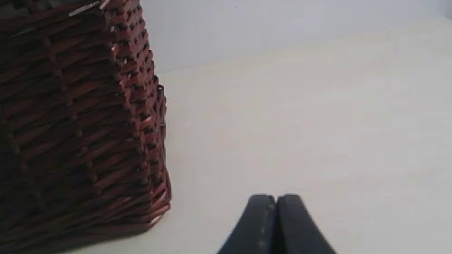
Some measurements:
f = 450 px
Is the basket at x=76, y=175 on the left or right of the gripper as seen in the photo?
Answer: Left
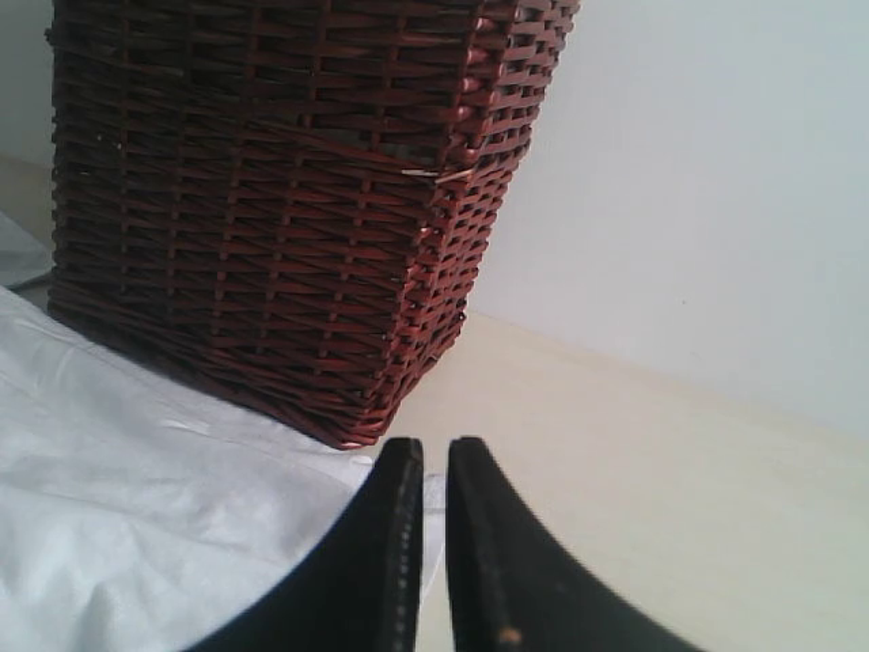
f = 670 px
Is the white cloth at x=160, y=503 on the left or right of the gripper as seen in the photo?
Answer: Left
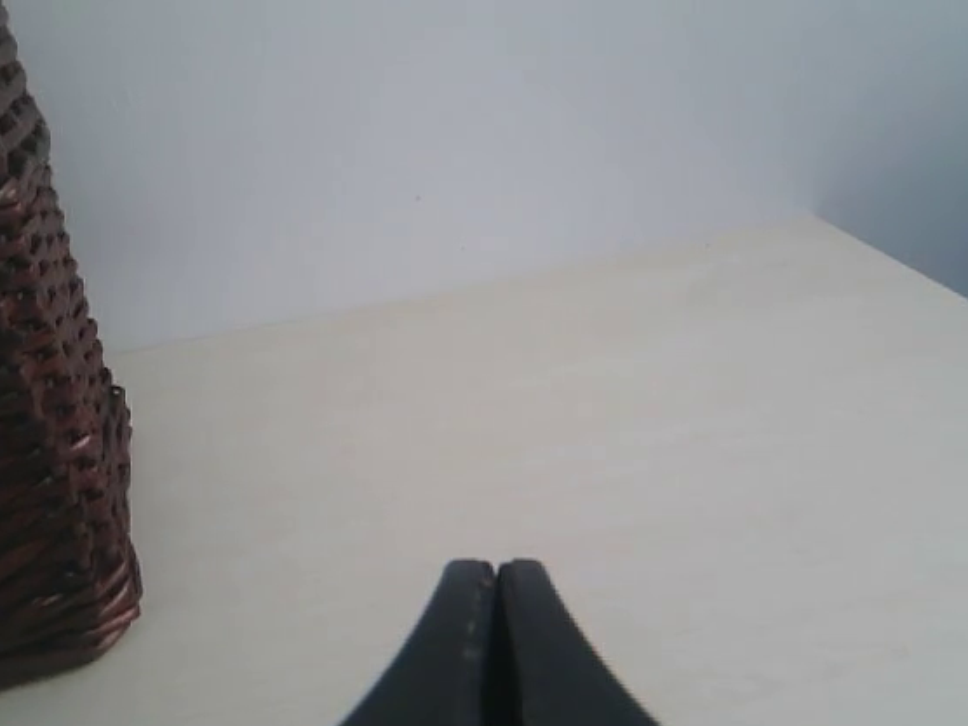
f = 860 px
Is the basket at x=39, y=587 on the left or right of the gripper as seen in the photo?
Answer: Left
